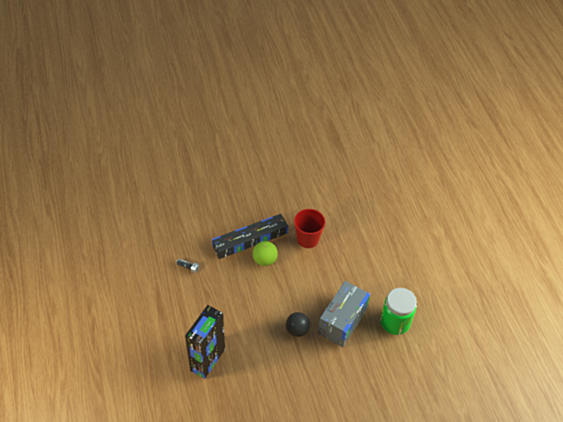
Work out how far the box located at [250, 236] is from the camera's viewpoint. 6.5 feet
Measure the straight-line distance from the box located at [250, 236] to the cup located at [309, 227]. 0.5 feet
From this vantage point, how far off is the spot at [274, 321]? 6.1 feet
Estimate depth: the spot at [388, 298]. 5.9 feet
Is the jar located at [398, 311] less than 10 feet out from the lens? Reply YES or NO. YES
